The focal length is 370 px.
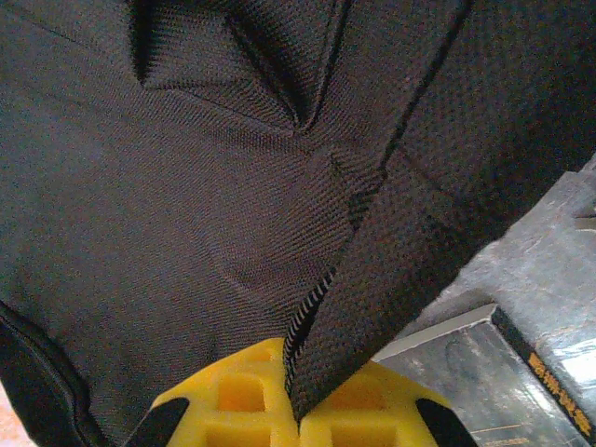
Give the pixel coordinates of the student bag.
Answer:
[187,186]

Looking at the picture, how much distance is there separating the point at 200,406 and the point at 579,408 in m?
0.179

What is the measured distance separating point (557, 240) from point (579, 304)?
1.13 inches

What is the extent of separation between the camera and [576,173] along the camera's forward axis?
134mm

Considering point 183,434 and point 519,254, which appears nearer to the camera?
point 183,434

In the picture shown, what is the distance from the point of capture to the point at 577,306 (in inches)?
5.83

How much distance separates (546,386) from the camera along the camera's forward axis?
159 millimetres

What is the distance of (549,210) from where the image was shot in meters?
0.143

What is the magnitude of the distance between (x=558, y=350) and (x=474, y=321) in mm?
35

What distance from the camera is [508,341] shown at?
0.160 meters

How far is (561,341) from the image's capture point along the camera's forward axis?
0.513 ft

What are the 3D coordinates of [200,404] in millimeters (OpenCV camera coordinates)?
(-17, 31, 62)

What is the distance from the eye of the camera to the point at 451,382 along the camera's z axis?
18.1cm

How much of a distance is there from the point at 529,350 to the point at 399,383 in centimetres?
12.9

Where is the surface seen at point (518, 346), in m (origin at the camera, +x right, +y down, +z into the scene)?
(0.097, 0.057, 0.161)

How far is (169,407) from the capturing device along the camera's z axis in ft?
0.199

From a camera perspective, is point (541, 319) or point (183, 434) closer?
point (183, 434)

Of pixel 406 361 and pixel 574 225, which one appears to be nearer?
pixel 574 225
